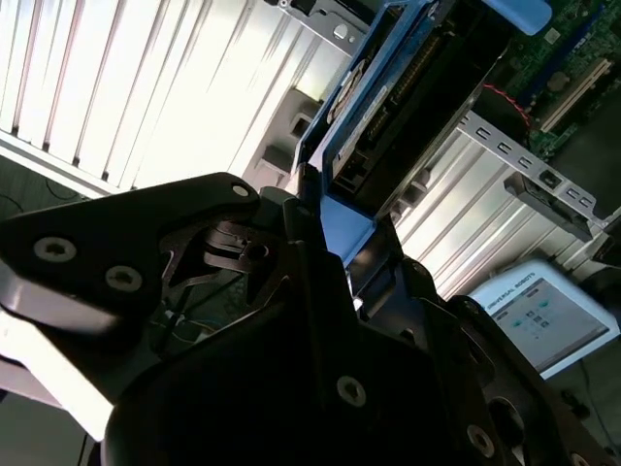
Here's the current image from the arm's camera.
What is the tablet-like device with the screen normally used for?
Controlling and programming a robot arm
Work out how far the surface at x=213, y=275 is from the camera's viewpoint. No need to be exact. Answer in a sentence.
That's 11 centimetres.
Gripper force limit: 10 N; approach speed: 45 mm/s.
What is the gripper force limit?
10 N
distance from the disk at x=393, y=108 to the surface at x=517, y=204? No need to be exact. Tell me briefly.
Straight line: 46 centimetres.
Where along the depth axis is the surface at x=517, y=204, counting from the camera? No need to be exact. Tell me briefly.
Looks like 51 centimetres.
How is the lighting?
It is uneven, with bright glare on the ribbed metal surface and deep shadow on the gripper.
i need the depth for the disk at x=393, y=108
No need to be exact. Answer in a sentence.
I'd say 13 centimetres.
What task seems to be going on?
Taking apart or assembling a computer
